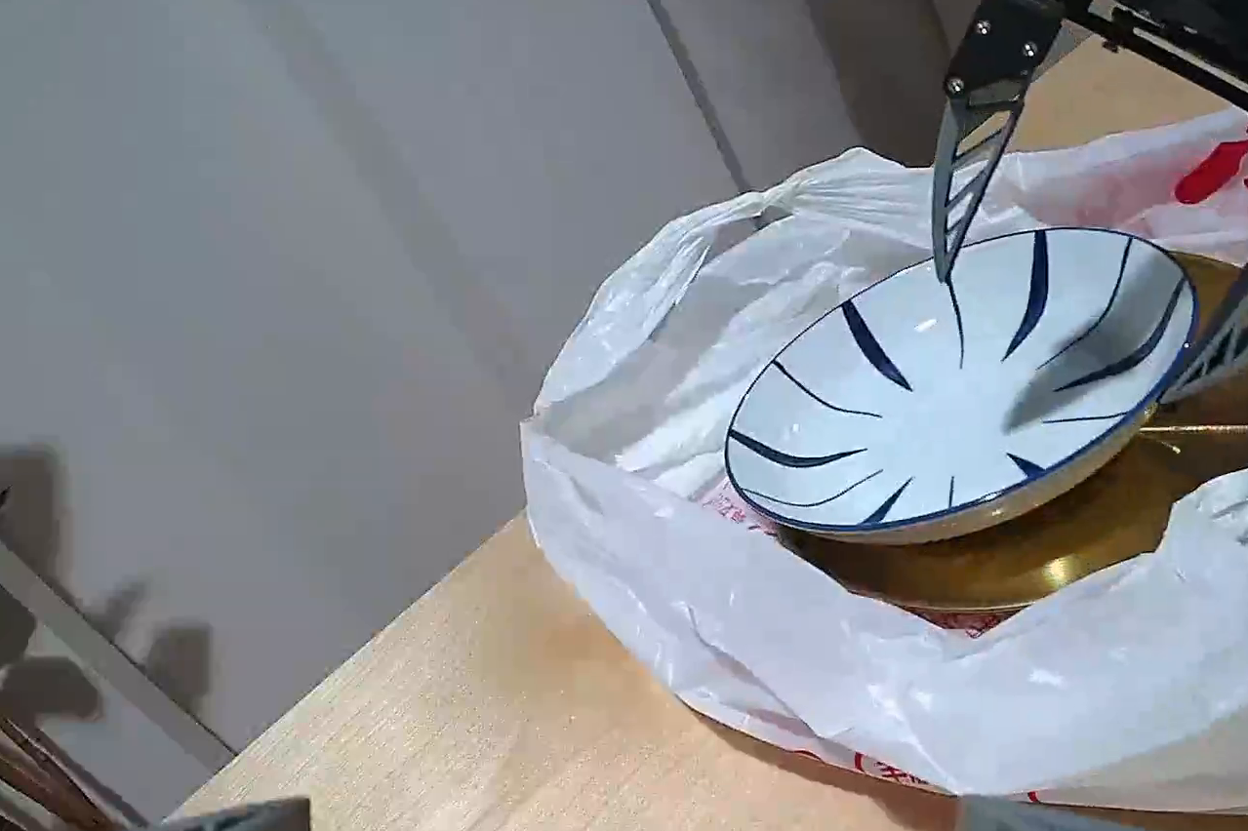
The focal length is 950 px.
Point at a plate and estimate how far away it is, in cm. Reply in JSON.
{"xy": [933, 406], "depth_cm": 42.6}
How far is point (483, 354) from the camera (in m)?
1.68
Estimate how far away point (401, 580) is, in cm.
172.9
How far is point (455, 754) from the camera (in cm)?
42.9
